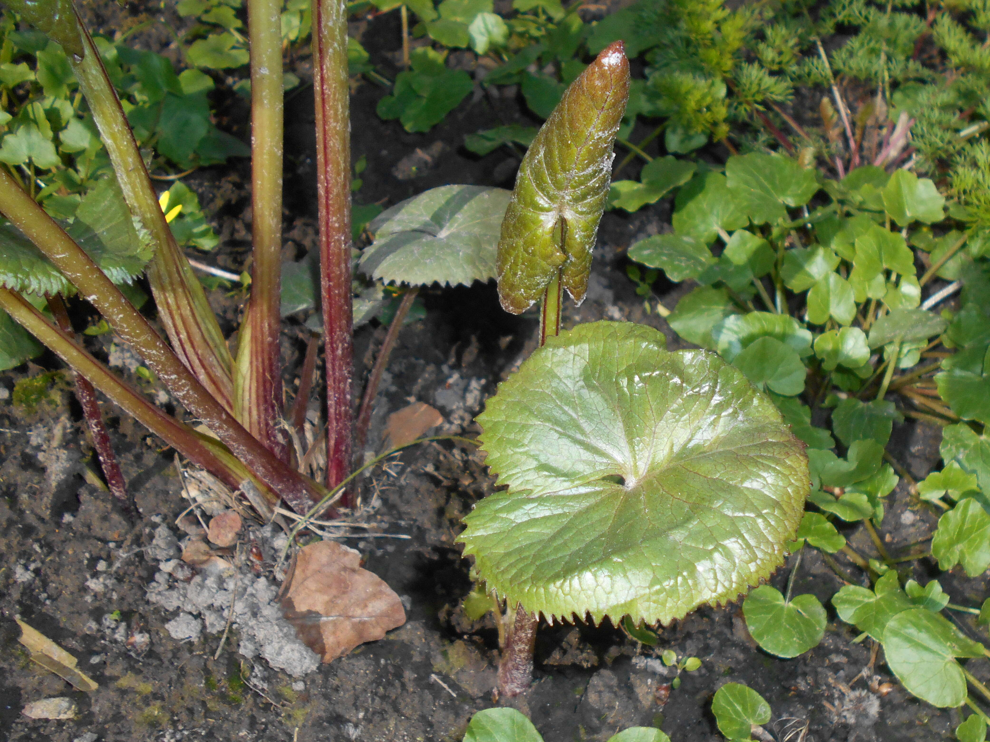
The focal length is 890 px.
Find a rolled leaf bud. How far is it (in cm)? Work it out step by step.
Location: (563, 188)
Edge pixels: (518, 313), (617, 42)
Size in pixels = √((617 − 518)² + (313 − 42)²) = 289 px
True size ≈ 9.8 cm
Depth = focal length × true size ÷ size in pixels = 890 × 9.8 ÷ 289 = 30.2 cm
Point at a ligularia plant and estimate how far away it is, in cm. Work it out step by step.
Location: (613, 427)
Edge pixels: (563, 96), (647, 620)
Size in pixels = √((647 − 563)² + (620 − 96)²) = 531 px
True size ≈ 18.3 cm
Depth = focal length × true size ÷ size in pixels = 890 × 18.3 ÷ 531 = 30.7 cm
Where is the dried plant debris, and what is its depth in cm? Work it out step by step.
Location: (338, 601)
Edge pixels: (292, 566), (384, 635)
Size in pixels = √((384 − 292)² + (635 − 566)²) = 115 px
True size ≈ 5.1 cm
Depth = focal length × true size ÷ size in pixels = 890 × 5.1 ÷ 115 = 39.5 cm
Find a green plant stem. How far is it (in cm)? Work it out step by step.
Location: (167, 254)
Edge pixels: (81, 26), (227, 409)
Size in pixels = √((227 − 81)² + (409 − 26)²) = 410 px
True size ≈ 16.8 cm
Depth = focal length × true size ÷ size in pixels = 890 × 16.8 ÷ 410 = 36.5 cm
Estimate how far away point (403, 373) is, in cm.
47.6
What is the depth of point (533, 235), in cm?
31.1
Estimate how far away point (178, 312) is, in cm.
37.1
